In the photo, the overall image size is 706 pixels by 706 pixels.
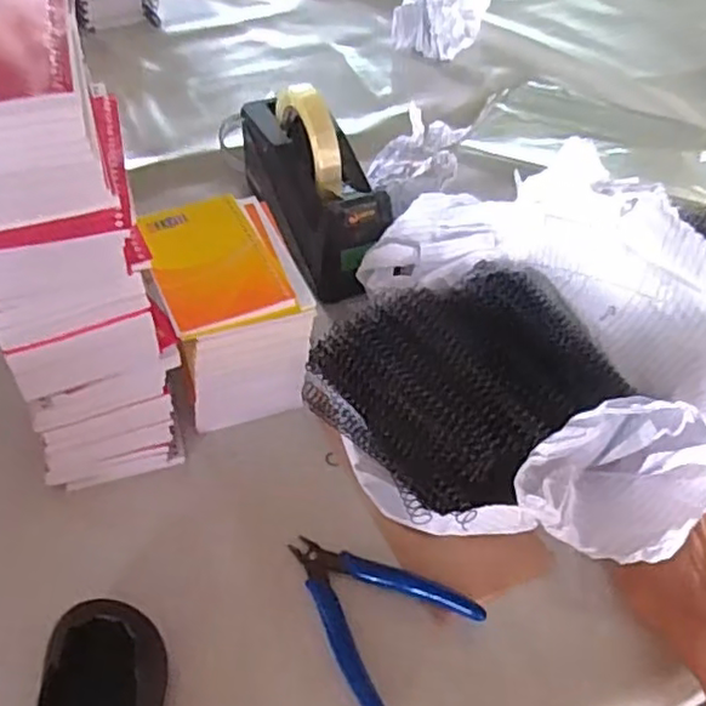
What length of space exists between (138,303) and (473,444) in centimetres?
21.7

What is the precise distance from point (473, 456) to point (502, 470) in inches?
0.75

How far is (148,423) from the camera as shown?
48.1 centimetres

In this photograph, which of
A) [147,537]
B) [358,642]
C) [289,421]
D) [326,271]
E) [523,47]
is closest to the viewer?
[358,642]

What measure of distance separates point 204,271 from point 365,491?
7.43 inches

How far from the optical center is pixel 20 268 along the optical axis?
35.9cm

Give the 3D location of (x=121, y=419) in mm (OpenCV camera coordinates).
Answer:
(-150, 43, 472)

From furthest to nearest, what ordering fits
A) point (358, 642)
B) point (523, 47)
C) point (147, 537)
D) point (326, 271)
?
1. point (523, 47)
2. point (326, 271)
3. point (147, 537)
4. point (358, 642)

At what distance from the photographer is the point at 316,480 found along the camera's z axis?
497mm

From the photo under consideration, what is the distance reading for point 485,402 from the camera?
18.50 inches

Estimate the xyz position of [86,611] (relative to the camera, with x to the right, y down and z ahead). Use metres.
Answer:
(-0.152, 0.148, 0.415)

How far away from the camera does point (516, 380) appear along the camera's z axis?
49.4cm

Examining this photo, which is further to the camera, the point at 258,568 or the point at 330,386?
the point at 330,386

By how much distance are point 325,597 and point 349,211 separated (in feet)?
0.946

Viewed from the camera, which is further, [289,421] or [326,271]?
[326,271]

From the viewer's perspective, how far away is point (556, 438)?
0.454 metres

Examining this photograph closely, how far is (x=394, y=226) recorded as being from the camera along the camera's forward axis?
0.579 metres

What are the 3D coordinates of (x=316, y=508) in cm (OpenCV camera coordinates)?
(-2.5, 10.4, 48.2)

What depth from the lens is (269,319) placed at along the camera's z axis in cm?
47.9

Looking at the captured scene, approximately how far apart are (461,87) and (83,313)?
0.617 meters

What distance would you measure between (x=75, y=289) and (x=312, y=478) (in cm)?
20.4

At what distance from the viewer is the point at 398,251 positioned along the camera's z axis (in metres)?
0.576

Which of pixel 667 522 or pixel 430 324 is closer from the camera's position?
pixel 667 522
